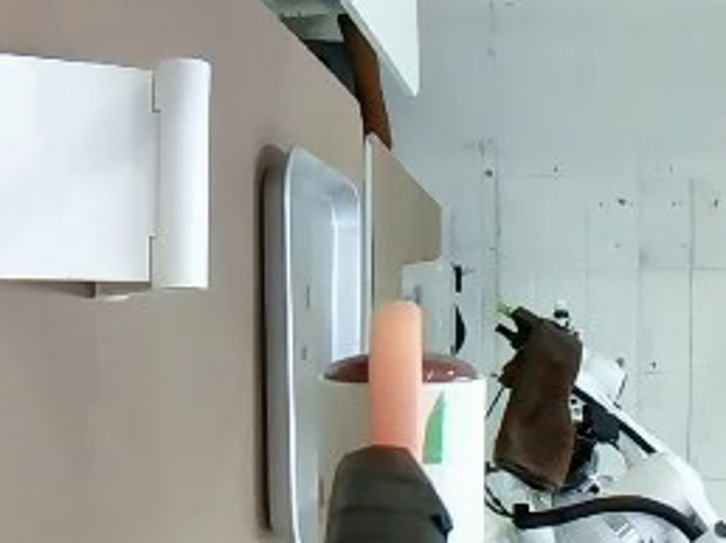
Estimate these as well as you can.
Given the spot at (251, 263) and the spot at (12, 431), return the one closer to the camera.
The spot at (12, 431)
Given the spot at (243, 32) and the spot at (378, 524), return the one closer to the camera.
The spot at (378, 524)
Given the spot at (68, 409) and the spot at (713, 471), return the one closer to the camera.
The spot at (68, 409)
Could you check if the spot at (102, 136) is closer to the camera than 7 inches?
No
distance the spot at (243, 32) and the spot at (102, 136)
About 15.2 inches
